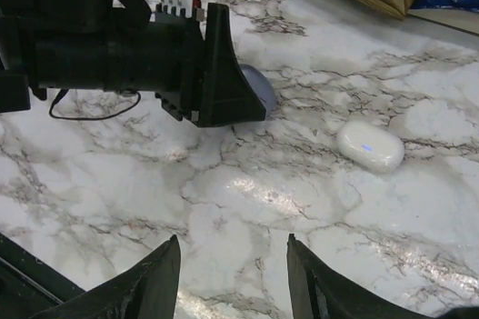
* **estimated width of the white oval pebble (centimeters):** 3.8
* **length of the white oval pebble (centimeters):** 6.6
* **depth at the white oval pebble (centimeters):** 34.6
